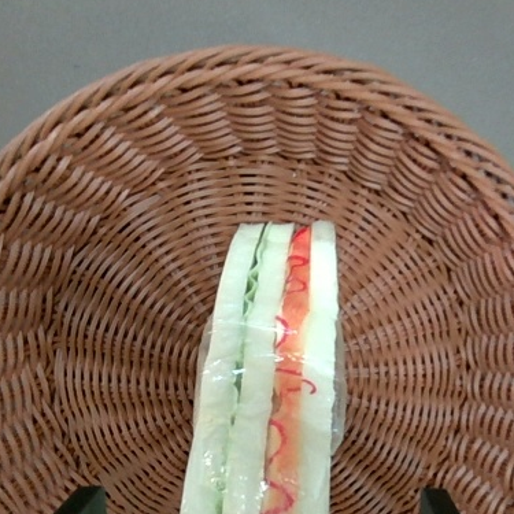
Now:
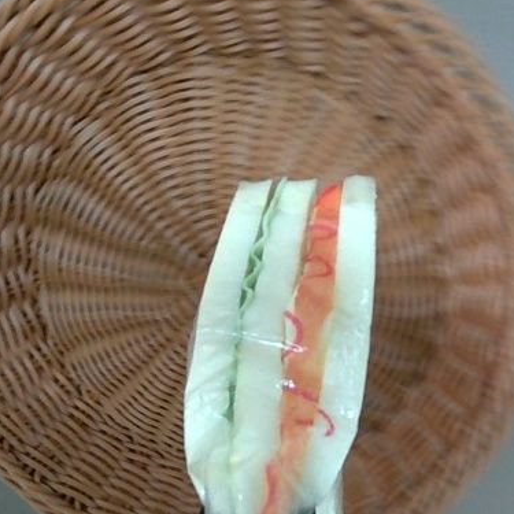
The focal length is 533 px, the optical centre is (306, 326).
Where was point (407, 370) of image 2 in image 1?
[422, 478]
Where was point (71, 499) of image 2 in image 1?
out of view
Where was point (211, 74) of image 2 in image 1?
[277, 173]
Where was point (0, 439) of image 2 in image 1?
out of view
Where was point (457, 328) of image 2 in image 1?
[476, 442]
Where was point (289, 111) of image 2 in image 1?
[346, 219]
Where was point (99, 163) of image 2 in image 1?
[148, 237]
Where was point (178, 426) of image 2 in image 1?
[180, 511]
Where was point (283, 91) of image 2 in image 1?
[342, 199]
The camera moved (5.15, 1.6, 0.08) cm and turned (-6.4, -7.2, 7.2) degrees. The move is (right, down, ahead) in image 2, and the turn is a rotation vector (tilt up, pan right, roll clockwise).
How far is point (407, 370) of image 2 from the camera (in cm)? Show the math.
Match in image 1: (422, 478)
Lens distortion: small
Corrected for the turn = (422, 478) rotated by (6.4, 7.2, -7.2) degrees = (506, 400)
Parallax in x = 506 - 407 = 99 px
Pixels from centre = 506 - 306 = 200 px
Depth = (focal length × move right - pixels from centre × move ahead) / parallax = (533 × 5.15 - 200 × 0.08) / 99 = (2744.95 - 16) / 99 = 2728.95 / 99 = 27.6 cm
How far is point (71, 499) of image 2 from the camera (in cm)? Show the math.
Match in image 1: out of view, so can't triangulate
Depth by eye ≈ 27.9 cm
